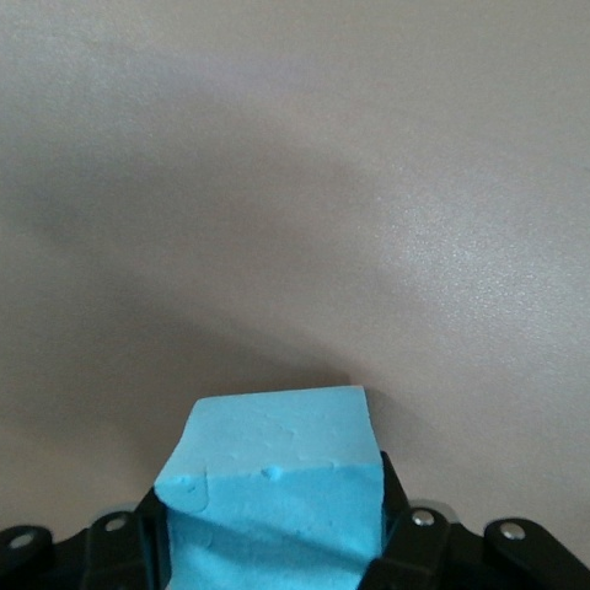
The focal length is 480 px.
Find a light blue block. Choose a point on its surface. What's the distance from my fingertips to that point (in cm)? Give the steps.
Where the fingertips would meet: pixel (282, 470), depth: about 16.4 cm
Light blue block: pixel (268, 484), depth: about 11.7 cm
Ahead = object depth - fingertip depth = 11.7 - 16.4 = -4.7 cm
Right of the fingertips: about 0.0 cm
Down from the fingertips: about -1.3 cm
Distance = sqrt(ahead^2 + right^2 + down^2) = sqrt((-4.7)^2 + 0.0^2 + (-1.3)^2) = 4.9 cm
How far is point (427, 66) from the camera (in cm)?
16.2
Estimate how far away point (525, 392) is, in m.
0.181
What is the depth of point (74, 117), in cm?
16.7
